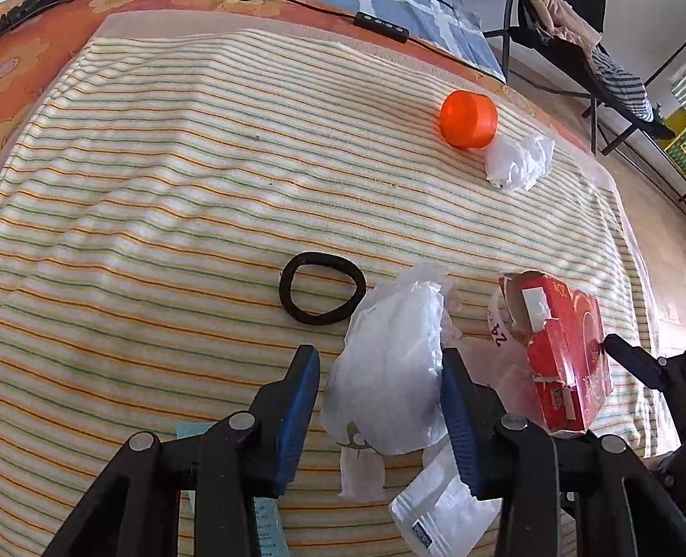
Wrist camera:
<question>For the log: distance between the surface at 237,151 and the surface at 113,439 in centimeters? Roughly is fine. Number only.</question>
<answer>16</answer>
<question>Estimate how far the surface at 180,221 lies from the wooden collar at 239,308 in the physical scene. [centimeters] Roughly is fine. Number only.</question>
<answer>Can't see any wooden collar.</answer>
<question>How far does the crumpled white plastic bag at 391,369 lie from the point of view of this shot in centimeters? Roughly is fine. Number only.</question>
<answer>10</answer>
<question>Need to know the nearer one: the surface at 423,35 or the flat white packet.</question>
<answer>flat white packet</answer>
